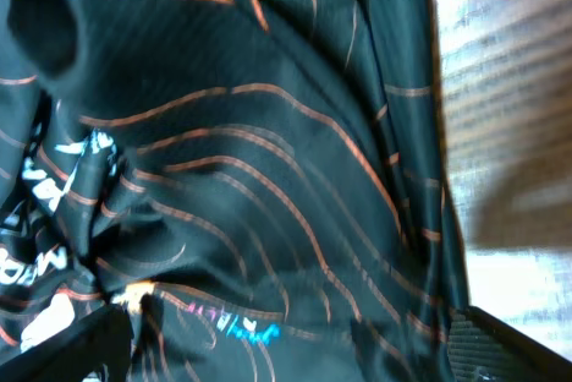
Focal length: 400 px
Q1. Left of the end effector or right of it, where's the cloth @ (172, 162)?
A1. Left.

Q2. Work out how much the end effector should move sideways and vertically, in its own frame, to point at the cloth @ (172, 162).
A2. 30 millimeters left, 33 millimeters up.

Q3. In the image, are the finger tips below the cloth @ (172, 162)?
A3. Yes.

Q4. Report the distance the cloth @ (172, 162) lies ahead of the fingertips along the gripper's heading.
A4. Approx. 23 millimeters.

